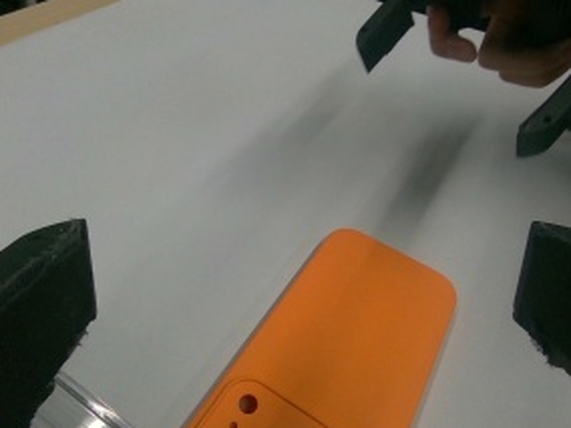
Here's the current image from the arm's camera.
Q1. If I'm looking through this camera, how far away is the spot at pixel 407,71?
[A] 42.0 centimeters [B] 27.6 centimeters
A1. [A] 42.0 centimeters

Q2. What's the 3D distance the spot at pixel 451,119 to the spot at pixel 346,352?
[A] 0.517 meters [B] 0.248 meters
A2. [B] 0.248 meters

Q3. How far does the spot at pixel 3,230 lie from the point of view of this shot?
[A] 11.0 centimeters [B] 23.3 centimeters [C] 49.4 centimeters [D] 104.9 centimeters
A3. [B] 23.3 centimeters

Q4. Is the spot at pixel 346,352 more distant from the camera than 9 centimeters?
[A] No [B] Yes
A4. [B] Yes

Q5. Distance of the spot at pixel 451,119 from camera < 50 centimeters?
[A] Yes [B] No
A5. [A] Yes

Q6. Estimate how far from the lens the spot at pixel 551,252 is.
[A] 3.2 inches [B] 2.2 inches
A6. [A] 3.2 inches

